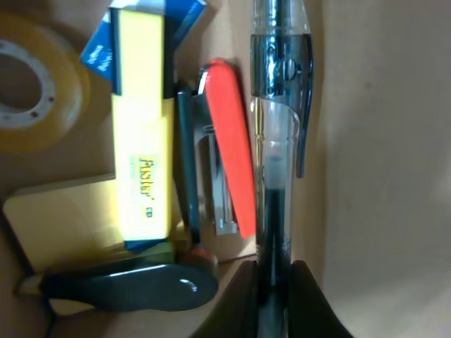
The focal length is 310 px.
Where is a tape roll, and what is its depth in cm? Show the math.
Position in the image: (10, 130)
Edge pixels: (28, 21), (28, 151)
Size in pixels = 151 - 21 = 130 px
Physical size ≈ 5.3 cm
Depth = focal length · physical size / size in pixels = 310 · 5.3 / 130 = 12.6 cm
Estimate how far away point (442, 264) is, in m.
0.119
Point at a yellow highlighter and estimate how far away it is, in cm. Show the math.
Position in the image: (142, 62)
Edge pixels: (114, 130), (172, 129)
Size in pixels = √((172 - 114)² + (130 - 129)²) = 58 px
Physical size ≈ 2.4 cm
Depth = focal length · physical size / size in pixels = 310 · 2.4 / 58 = 12.8 cm
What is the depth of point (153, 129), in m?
0.130
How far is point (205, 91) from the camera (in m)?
0.142
